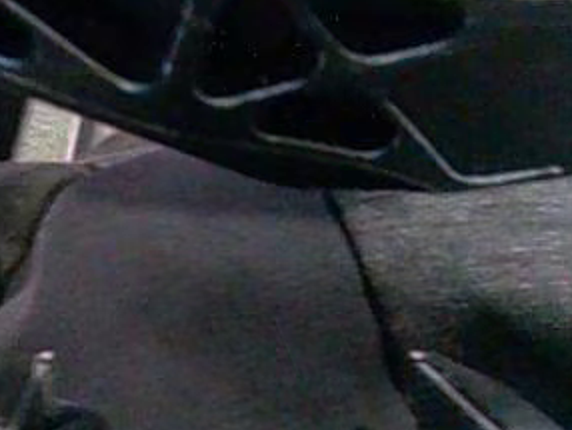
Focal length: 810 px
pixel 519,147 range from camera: 3.3 inches.
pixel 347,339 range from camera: 5.0 inches.
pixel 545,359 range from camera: 4.8 inches.
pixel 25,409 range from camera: 3.6 inches.
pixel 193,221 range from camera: 5.5 inches.
